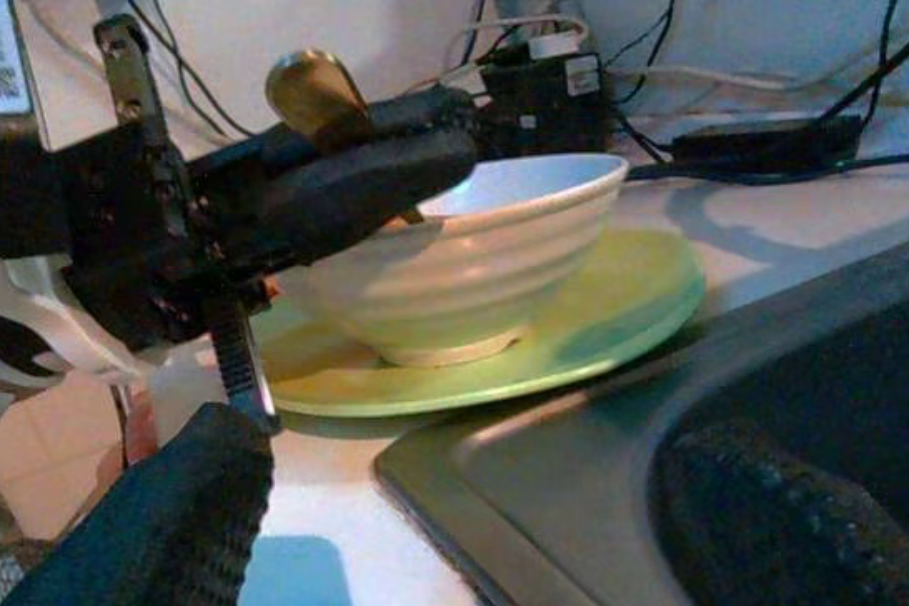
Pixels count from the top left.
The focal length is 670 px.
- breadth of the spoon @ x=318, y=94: 1.9 centimetres
